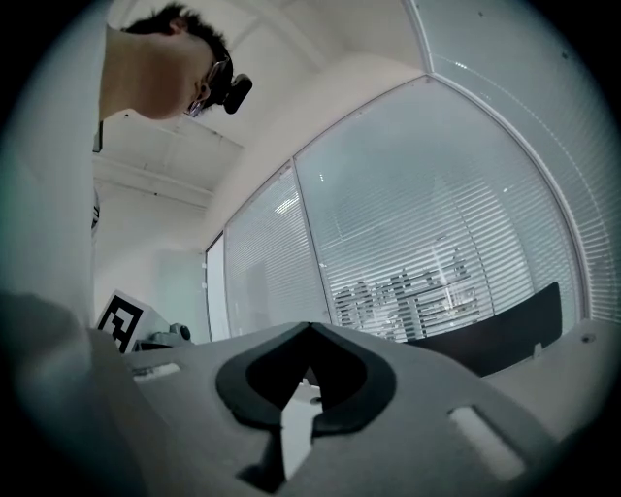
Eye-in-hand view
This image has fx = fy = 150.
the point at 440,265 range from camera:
0.444 meters
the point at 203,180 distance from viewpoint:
2.002 meters
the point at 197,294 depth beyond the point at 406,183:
1.212 meters
